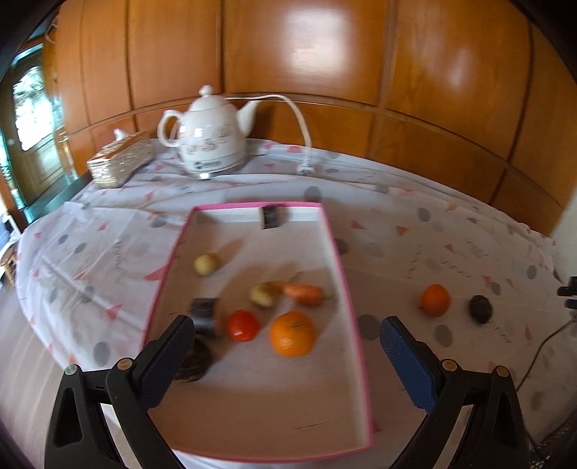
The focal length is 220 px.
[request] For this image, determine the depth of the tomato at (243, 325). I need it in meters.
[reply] 0.184
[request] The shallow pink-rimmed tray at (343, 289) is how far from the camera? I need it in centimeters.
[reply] 21.0
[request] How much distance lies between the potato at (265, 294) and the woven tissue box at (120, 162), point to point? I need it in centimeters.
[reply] 52.5
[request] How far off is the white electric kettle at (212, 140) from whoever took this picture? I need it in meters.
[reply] 0.378
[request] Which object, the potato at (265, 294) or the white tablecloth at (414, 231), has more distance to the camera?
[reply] white tablecloth
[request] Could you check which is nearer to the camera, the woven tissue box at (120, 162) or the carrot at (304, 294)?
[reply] carrot
